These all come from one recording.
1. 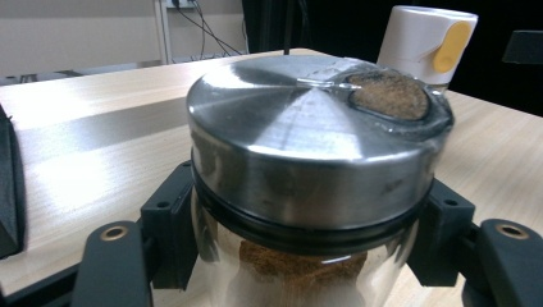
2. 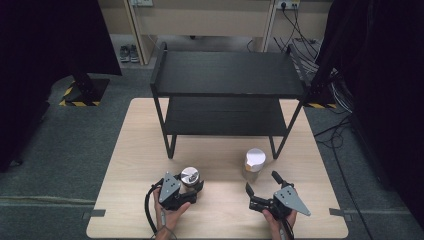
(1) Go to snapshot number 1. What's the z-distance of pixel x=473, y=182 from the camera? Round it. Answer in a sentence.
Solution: It's about 11 inches away.
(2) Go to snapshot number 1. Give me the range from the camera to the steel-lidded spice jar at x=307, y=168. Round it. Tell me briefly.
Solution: Depth: 2 inches.
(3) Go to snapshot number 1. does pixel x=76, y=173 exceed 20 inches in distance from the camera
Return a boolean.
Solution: False
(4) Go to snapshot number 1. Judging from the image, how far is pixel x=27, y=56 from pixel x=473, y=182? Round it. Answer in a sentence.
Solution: I get 67 inches.
